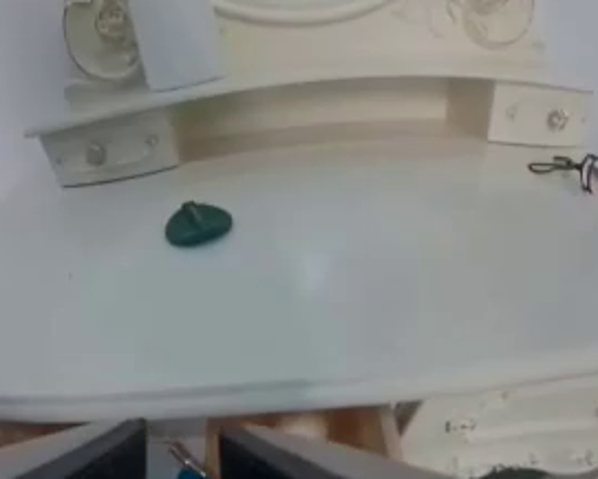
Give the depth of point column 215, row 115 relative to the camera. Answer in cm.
~45.4 cm.
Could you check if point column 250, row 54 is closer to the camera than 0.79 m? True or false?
True.
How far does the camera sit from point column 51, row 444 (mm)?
~61 mm.
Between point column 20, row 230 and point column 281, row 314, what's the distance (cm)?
~31.0 cm.
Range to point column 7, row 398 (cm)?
~12.8 cm.
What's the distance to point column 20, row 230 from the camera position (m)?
~0.283 m.
